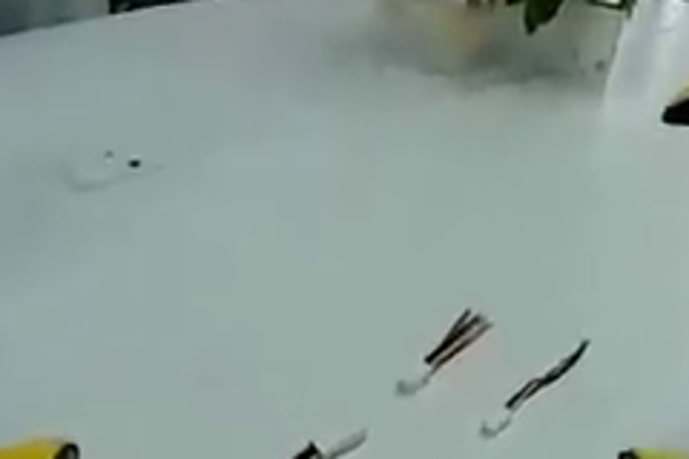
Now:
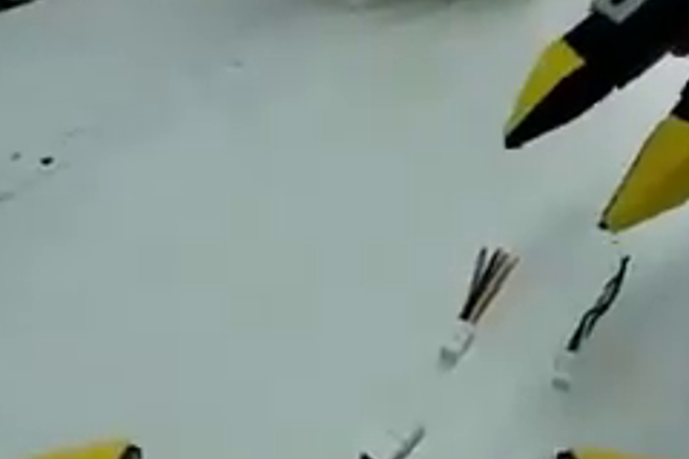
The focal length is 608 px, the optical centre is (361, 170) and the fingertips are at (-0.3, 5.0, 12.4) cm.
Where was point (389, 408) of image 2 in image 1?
[342, 413]
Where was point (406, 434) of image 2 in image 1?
[349, 435]
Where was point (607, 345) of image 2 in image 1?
[543, 409]
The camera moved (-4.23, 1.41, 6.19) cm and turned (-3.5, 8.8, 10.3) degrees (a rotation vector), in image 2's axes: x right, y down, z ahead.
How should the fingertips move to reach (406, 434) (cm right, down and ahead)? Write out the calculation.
In image 1: (349, 435)
Lens distortion: significant, but it mostly cancels in the depth
Without the rotation = (349, 435) rotated by (3.5, -8.8, -10.3) degrees = (300, 400)
Disparity in x = 300 − 406 = -106 px
Pixels from centre = 300 − 361 = -61 px
Depth = (focal length × move right − pixels from centre × move ahead) ÷ disparity = (608 × (-4.23) − (-61) × 6.19) ÷ (-106) = (-2571.84 − (-377.59)) ÷ (-106) = -2194.25 ÷ (-106) = 20.7 cm
Right of the camera ≈ 1.6 cm
Down from the camera ≈ 9.7 cm
Offset = (right, down, depth) − fingertips = (1.6, 9.7, 20.7) − (-0.3, 5.0, 12.4) = (1.9, 4.7, 8.3) cm
Between the fingers? no
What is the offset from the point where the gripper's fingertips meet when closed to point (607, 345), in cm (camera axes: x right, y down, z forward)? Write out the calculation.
In image 1: (543, 409)
Lens distortion: significant, but it mostly cancels in the depth
Without the rotation = (543, 409) rotated by (3.5, -8.8, -10.3) degrees = (477, 333)
Disparity in x = 477 − 607 = -130 px
Pixels from centre = 477 − 361 = 116 px
Depth = (focal length × move right − pixels from centre × move ahead) ÷ disparity = (608 × (-4.23) − 116 × 6.19) ÷ (-130) = (-2571.84 − 718.04) ÷ (-130) = -3289.88 ÷ (-130) = 25.3 cm
Right of the camera ≈ 11.2 cm
Down from the camera ≈ 8.0 cm
Offset = (right, down, depth) − fingertips = (11.2, 8.0, 25.3) − (-0.3, 5.0, 12.4) = (11.5, 3.0, 12.9) cm
Between the fingers? no
